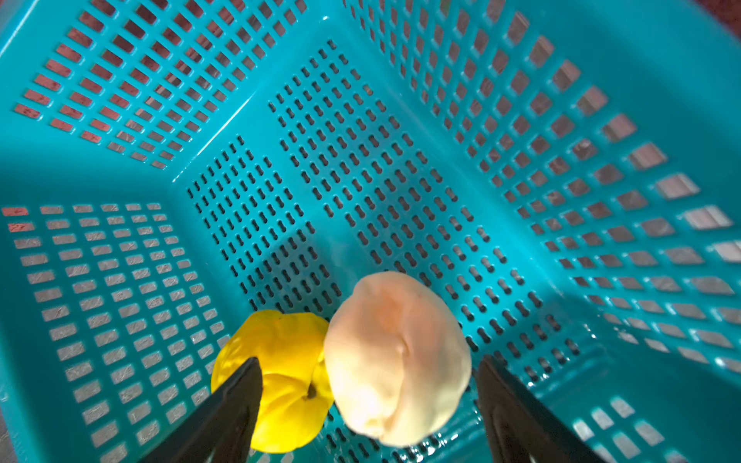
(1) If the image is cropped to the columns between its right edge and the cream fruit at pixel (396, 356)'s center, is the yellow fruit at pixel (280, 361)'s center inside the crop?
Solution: no
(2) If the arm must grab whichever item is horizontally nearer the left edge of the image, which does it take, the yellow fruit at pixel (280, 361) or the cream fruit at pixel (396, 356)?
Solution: the yellow fruit
